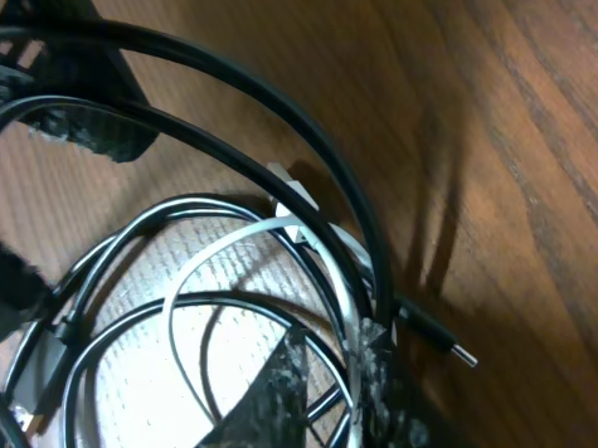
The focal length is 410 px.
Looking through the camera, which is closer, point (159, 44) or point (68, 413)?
point (159, 44)

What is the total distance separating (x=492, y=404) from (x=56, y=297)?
155 mm

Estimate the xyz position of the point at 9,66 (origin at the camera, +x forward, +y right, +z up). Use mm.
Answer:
(95, -65, 35)

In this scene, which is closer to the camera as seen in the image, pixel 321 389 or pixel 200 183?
pixel 321 389

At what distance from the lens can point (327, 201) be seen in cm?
13.3

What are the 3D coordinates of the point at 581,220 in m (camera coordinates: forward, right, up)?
(0.110, 0.080, 0.001)

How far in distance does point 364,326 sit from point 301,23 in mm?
108

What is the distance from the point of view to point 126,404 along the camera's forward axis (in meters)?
0.145

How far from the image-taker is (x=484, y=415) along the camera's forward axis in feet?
0.365

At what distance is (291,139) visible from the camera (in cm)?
14.0

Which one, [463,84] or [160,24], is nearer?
[463,84]

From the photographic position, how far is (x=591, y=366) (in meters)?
0.105

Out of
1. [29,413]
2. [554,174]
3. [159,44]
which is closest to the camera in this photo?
[159,44]

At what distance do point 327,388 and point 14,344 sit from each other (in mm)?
124

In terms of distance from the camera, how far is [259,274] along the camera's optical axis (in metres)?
0.137

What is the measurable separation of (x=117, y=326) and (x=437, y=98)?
0.439 ft

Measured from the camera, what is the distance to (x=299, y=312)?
131 millimetres

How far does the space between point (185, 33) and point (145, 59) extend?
19mm

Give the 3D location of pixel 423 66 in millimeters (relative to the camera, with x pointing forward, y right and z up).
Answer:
(130, 41, 52)

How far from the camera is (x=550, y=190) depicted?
0.373 feet

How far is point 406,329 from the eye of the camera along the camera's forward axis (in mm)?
118

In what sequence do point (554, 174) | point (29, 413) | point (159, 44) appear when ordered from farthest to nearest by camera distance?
point (29, 413) > point (554, 174) > point (159, 44)
